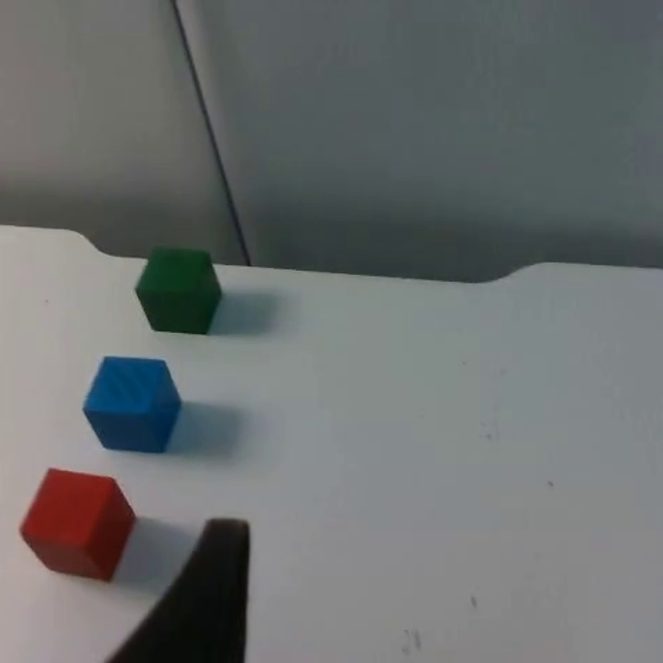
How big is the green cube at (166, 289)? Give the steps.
Actual size ≈ 7.1 cm
Edge pixels: (137, 287), (220, 294)
Size in the image = √((220 - 137)² + (294 - 287)²) = 83 px
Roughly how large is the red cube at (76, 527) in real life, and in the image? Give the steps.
Actual size ≈ 7.0 cm
Edge pixels: (59, 570), (97, 476)
Size in the image = √((97 - 59)² + (570 - 476)²) = 101 px
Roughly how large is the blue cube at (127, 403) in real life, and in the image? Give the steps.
Actual size ≈ 7.4 cm
Edge pixels: (85, 400), (180, 408)
Size in the image = √((180 - 85)² + (408 - 400)²) = 95 px
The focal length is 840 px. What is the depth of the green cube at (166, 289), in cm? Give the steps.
Depth = focal length · actual size / size in the image = 840 · 7.1 / 83 = 71.9 cm
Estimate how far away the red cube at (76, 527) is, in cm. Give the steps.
Depth = focal length · actual size / size in the image = 840 · 7.0 / 101 = 58.2 cm
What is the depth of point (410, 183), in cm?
70.9
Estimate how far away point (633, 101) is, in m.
0.60
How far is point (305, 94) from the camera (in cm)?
67.2
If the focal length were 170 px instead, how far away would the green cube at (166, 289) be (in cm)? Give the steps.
Depth = focal length · actual size / size in the image = 170 · 7.1 / 83 = 14.5 cm
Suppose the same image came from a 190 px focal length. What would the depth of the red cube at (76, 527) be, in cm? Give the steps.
Depth = focal length · actual size / size in the image = 190 · 7.0 / 101 = 13.2 cm
